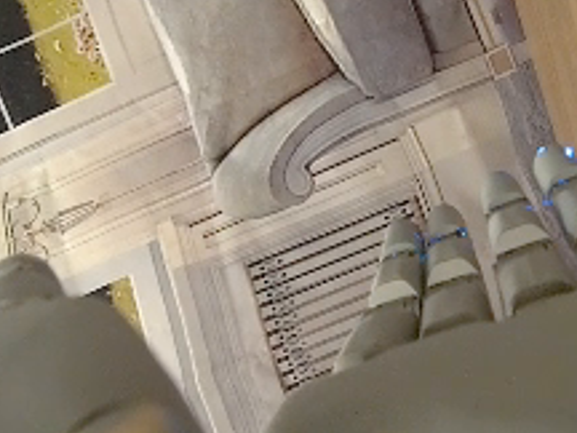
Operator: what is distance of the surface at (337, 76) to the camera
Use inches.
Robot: 23.9
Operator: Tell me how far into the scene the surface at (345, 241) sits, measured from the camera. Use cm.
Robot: 59.3
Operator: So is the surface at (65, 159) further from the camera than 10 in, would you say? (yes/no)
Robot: yes
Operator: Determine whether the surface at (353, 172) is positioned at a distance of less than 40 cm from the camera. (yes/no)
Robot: no
